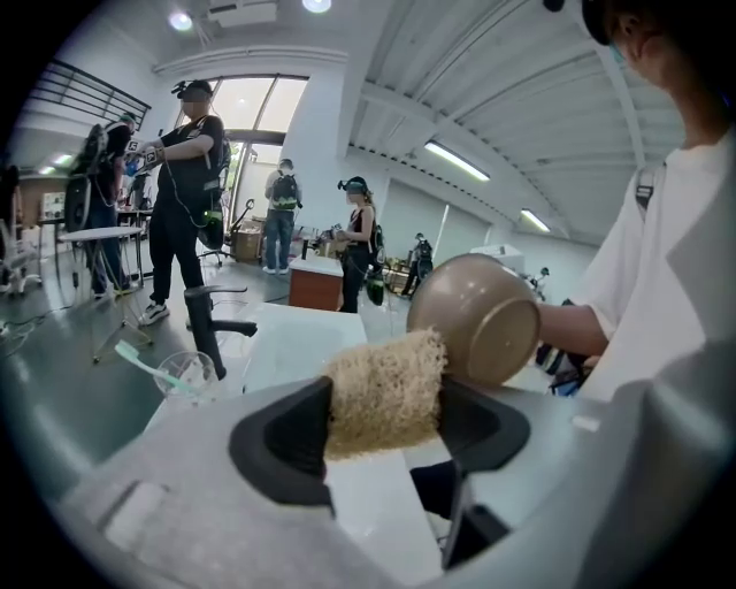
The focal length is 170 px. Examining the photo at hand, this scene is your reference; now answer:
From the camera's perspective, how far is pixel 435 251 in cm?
441.2

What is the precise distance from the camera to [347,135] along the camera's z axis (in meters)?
2.229

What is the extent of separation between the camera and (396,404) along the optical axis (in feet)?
0.249

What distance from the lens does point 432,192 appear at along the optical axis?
3811 mm

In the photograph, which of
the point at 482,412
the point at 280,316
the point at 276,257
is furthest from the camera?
the point at 276,257

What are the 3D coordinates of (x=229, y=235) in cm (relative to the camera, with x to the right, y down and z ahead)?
(-238.6, -91.1, 223.6)

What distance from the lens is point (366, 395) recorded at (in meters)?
0.076

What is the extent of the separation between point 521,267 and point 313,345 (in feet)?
1.690

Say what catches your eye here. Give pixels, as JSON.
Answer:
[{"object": "glass", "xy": [185, 374]}, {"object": "toothbrush", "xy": [130, 353]}]

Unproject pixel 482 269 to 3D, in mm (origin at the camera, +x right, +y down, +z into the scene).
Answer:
(66, -14, 98)

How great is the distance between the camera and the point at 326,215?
3.435 metres

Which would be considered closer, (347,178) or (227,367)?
(227,367)

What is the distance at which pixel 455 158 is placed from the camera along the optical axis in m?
2.036

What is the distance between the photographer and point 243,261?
255.8 centimetres

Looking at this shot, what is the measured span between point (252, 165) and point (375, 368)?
502.0 centimetres

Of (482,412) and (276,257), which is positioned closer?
(482,412)

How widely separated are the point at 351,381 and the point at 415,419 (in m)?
0.038

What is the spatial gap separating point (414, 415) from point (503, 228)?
6317 millimetres
